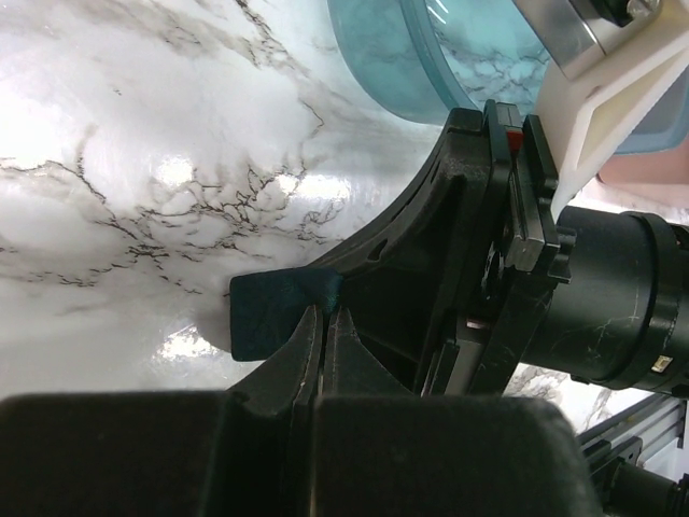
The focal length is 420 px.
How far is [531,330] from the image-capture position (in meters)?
0.11

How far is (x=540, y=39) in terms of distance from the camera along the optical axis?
0.325 ft

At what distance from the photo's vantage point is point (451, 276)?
0.12m

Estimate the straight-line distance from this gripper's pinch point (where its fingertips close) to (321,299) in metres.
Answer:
0.008

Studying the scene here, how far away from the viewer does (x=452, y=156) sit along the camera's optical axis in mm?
108

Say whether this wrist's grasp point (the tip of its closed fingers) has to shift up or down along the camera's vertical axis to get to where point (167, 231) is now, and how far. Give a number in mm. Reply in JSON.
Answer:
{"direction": "up", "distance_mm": 32}

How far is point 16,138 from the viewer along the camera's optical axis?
13.8 centimetres

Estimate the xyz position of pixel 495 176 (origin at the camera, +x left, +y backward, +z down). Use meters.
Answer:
(-0.037, -0.104, -0.022)

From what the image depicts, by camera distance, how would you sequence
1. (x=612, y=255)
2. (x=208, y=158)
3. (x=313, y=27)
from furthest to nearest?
(x=313, y=27), (x=208, y=158), (x=612, y=255)

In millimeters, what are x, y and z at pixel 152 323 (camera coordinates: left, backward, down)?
(79, -170, 24)

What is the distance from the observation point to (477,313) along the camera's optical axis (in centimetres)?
13.0

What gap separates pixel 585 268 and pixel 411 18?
96mm

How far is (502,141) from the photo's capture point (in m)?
0.12

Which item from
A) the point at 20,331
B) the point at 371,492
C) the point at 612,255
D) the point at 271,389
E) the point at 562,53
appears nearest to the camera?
the point at 371,492

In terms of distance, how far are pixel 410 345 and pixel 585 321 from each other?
0.06 meters

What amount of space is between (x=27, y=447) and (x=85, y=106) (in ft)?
0.50

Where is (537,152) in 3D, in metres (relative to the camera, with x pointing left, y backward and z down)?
(-0.052, -0.114, -0.030)

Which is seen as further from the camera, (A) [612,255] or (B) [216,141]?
(B) [216,141]

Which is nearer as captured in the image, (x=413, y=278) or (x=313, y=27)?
(x=413, y=278)

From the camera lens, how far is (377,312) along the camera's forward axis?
0.504 feet

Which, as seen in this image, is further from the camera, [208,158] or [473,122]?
[208,158]

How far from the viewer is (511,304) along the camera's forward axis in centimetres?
11.0

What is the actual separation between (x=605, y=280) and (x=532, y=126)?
5.0cm

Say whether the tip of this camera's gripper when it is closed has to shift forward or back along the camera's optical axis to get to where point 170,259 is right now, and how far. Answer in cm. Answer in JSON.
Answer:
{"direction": "forward", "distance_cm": 2.3}

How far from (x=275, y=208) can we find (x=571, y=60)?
135 mm

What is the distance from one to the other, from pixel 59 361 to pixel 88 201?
5.9 cm

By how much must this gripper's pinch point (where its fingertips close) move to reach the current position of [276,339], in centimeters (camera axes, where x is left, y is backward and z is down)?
(2.2, -1.8, 1.1)
